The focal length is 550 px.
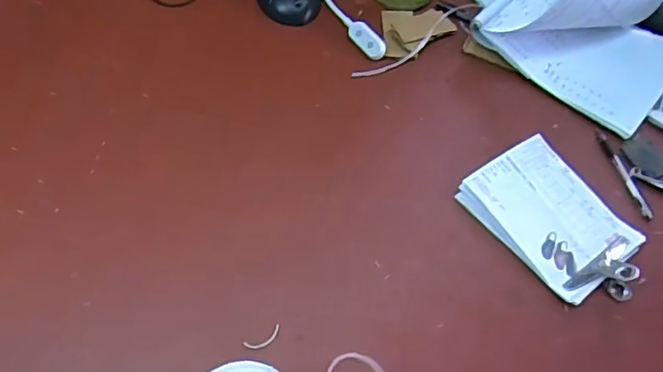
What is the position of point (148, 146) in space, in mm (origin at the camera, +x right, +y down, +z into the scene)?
(-269, -58, 812)

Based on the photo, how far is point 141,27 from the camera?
90.8cm

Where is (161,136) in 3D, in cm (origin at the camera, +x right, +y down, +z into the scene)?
(-25.1, -7.4, 82.1)

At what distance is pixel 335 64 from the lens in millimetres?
896

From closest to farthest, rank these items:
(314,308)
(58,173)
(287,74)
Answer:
(314,308), (58,173), (287,74)

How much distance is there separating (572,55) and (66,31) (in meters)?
0.818

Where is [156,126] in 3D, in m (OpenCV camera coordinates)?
(-0.261, -0.088, 0.826)

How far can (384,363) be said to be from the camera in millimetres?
658

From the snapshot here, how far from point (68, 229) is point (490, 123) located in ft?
2.087

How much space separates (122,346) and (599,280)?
0.603 metres

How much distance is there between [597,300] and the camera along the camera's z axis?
28.12 inches

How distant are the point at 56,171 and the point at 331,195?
0.386 meters

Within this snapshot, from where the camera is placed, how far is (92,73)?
33.38 inches

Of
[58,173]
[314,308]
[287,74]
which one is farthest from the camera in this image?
[287,74]

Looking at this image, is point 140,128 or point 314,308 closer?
point 314,308

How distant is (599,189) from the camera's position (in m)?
0.800

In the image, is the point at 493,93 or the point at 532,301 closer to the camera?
the point at 532,301

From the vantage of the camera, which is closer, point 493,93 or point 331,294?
point 331,294

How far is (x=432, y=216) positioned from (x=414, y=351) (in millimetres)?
187

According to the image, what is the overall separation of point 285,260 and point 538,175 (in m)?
0.379

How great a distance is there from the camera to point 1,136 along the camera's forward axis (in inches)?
31.19

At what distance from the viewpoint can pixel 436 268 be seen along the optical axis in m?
0.726

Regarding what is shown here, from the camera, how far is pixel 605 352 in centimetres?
67.7
